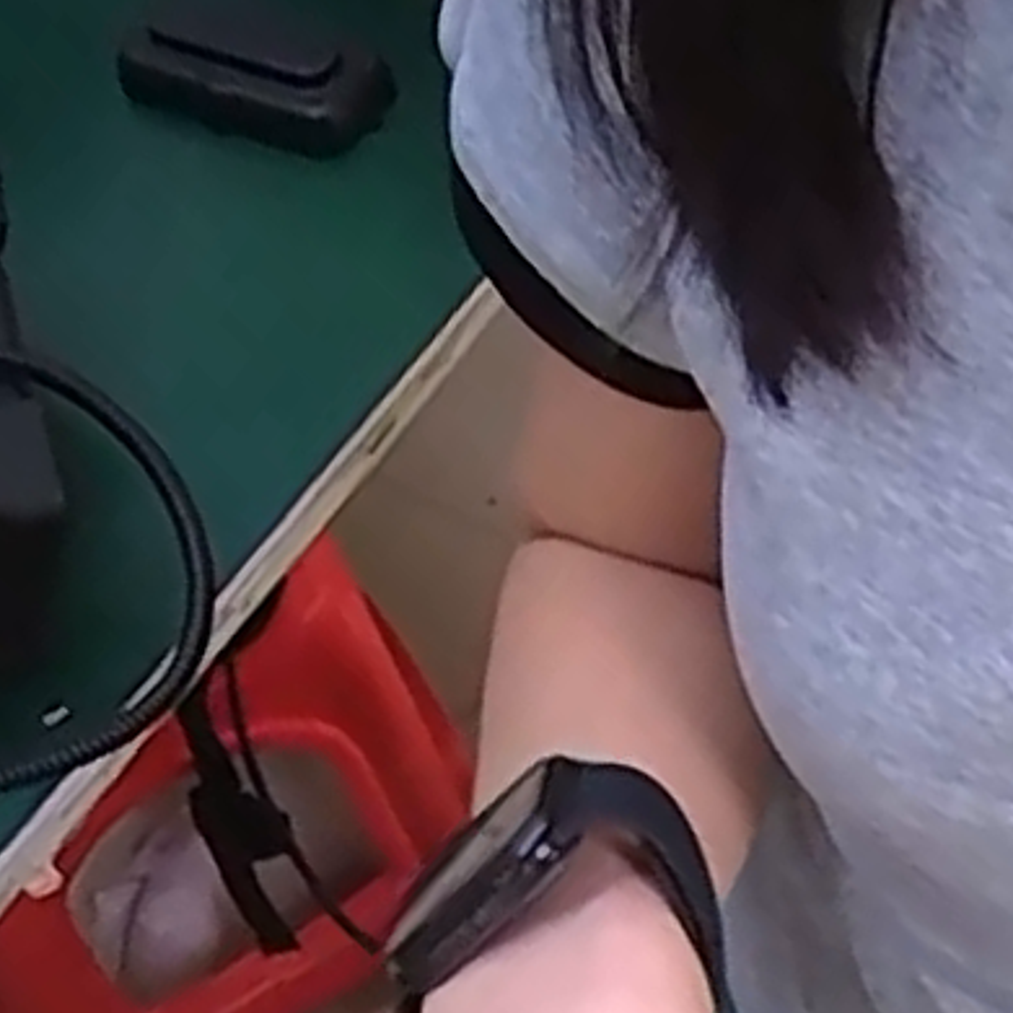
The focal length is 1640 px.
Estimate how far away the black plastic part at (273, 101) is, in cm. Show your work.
Edges: (118, 77), (393, 103)
Physical size ~ 10.8 cm
Size in the image = sqrt((393 - 118)**2 + (103 - 77)**2) = 276 px
Distance from the camera = focal length * physical size / size in the image = 1640 * 10.8 / 276 = 64.2 cm
